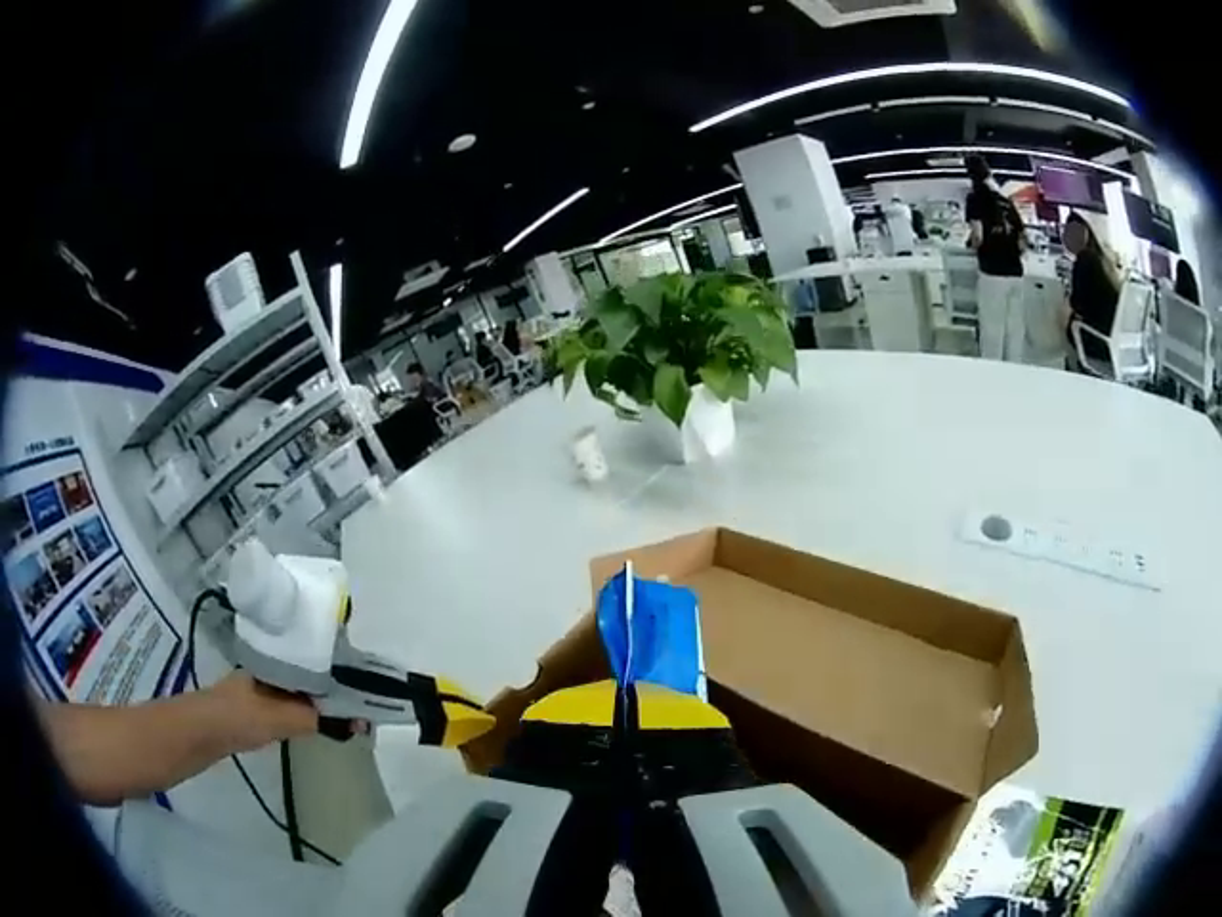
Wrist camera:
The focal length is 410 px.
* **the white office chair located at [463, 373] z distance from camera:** 5544 millimetres.
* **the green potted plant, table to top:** 275 millimetres.
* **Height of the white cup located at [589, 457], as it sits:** 81 millimetres.
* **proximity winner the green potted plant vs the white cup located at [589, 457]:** The green potted plant.
